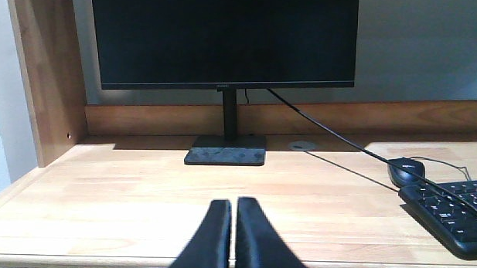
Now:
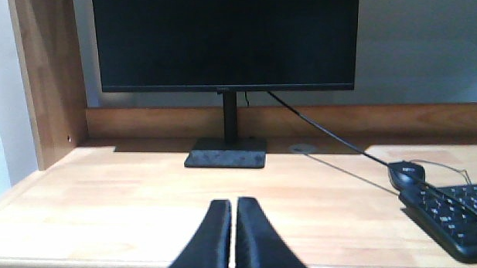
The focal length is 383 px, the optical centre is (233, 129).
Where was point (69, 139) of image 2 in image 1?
[68, 136]
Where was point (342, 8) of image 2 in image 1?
[342, 5]
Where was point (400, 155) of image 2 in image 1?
[401, 152]
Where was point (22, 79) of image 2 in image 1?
[21, 77]
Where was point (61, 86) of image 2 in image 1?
[61, 84]
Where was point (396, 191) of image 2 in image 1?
[396, 187]
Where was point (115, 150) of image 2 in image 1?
[115, 147]
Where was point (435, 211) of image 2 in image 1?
[435, 207]
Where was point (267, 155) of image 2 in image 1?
[266, 152]
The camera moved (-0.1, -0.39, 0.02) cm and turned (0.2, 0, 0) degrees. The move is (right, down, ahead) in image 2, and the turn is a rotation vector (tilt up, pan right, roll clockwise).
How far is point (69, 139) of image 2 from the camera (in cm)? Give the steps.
Same point in image 1: (68, 136)
Lens distortion: small
Without the rotation = (68, 136) rotated by (-0.2, 0, 0) degrees = (68, 137)
Parallax in y = 137 - 139 = -2 px, too small to triangulate
Estimated depth ≈ 92.5 cm
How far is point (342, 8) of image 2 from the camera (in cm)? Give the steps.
Same point in image 1: (342, 5)
Lens distortion: small
Without the rotation = (342, 5) rotated by (-0.2, 0, 0) degrees = (342, 6)
Parallax in y = 6 - 8 = -2 px, too small to triangulate
Estimated depth ≈ 76.5 cm
